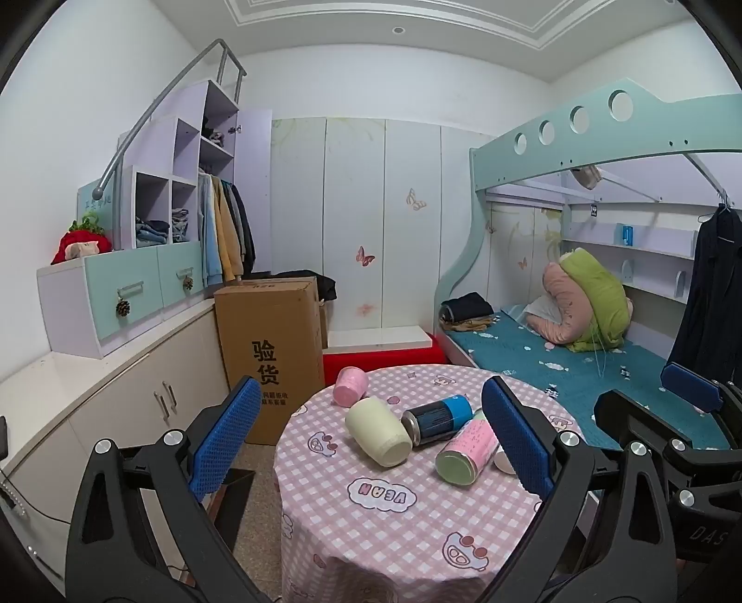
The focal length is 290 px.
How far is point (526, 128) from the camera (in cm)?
109.6
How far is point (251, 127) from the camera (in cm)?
151.6
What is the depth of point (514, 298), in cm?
204.9
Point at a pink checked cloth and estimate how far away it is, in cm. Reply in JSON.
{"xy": [399, 524], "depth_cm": 27.8}
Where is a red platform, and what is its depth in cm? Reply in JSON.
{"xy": [384, 359], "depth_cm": 161.1}
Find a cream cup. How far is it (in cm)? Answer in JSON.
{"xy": [378, 429], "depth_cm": 38.8}
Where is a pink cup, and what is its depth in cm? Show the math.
Location: (350, 386)
Edges: (334, 383), (366, 391)
Size in pixels = sqrt((366 - 334)^2 + (391 - 383)^2) = 33 px
Actual size ≈ 6.8 cm
Depth = focal length * actual size / size in pixels = 290 * 6.8 / 33 = 59.8 cm
